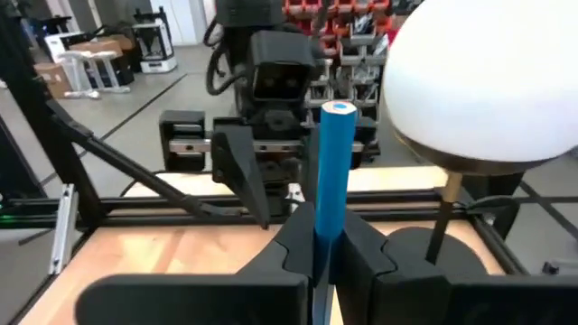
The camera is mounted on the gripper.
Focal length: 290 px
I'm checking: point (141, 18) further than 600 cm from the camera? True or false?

False.

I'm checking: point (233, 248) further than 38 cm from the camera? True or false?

True.

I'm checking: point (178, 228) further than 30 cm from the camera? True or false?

True.

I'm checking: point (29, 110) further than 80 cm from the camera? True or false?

False.

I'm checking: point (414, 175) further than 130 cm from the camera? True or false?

False.

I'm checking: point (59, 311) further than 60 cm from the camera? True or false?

False.

